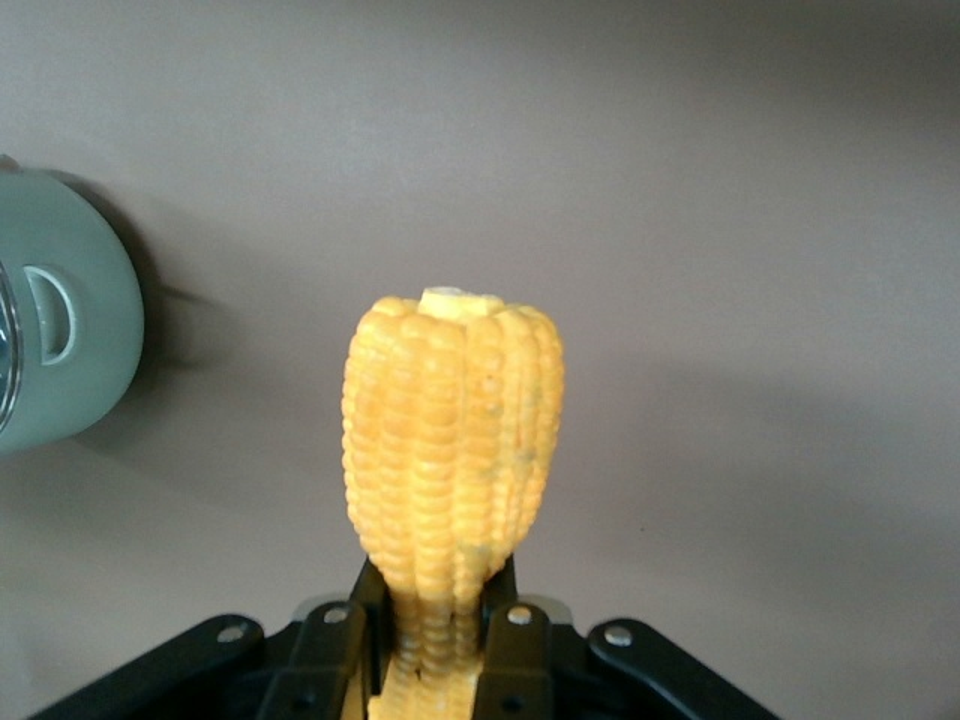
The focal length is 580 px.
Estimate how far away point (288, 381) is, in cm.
52.1
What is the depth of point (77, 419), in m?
0.486
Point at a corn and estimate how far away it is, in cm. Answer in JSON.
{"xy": [455, 374], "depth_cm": 11.2}
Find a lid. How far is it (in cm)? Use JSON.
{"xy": [8, 314], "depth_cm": 39.8}
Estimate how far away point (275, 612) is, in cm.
57.4
